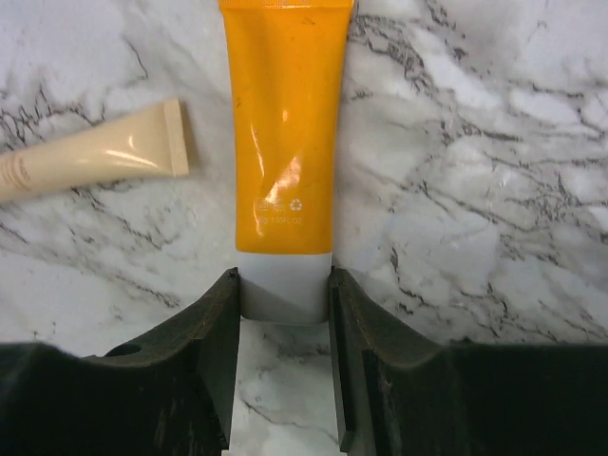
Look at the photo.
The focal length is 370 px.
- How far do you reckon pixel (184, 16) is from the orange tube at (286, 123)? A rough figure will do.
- 6 cm
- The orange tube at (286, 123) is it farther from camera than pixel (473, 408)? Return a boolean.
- true
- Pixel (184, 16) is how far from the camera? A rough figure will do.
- 14 cm
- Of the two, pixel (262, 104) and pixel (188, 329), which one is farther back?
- pixel (262, 104)
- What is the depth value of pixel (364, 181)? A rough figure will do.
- 14 cm
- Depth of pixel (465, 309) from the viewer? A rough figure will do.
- 15 cm
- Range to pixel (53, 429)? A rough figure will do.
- 4 cm
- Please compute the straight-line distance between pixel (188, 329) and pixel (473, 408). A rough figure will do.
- 7 cm
